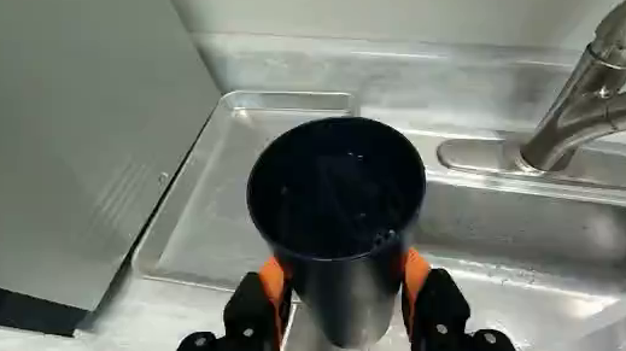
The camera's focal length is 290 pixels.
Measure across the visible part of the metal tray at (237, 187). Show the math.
Actual span ≈ 32.9 cm
Opposite edges: (179, 283), (296, 91)
Span in pixels = sqrt((296 - 179)^2 + (283 - 91)^2) = 225 px
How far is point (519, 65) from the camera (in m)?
0.37
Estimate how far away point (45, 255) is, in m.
0.26
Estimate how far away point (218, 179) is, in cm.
42.6
